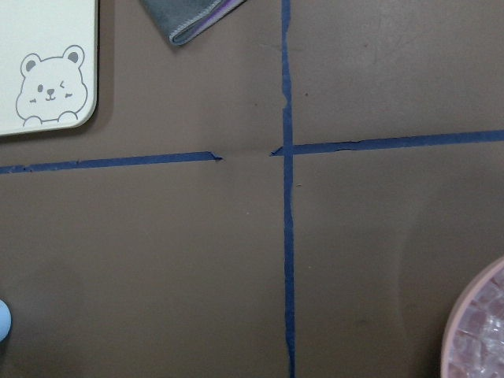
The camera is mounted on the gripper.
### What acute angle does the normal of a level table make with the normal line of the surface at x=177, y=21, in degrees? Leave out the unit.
9

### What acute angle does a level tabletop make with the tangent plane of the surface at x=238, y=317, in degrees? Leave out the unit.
0

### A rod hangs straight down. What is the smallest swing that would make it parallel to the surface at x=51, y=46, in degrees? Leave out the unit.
89

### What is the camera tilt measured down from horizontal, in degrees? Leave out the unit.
74

